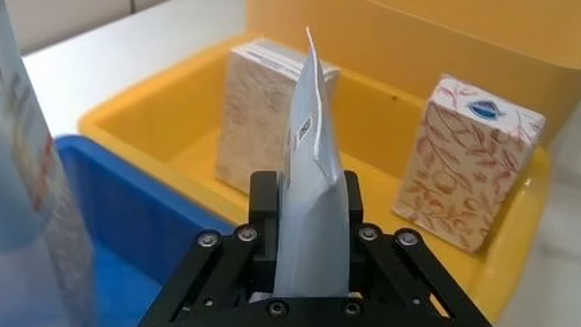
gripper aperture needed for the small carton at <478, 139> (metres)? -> 0.062
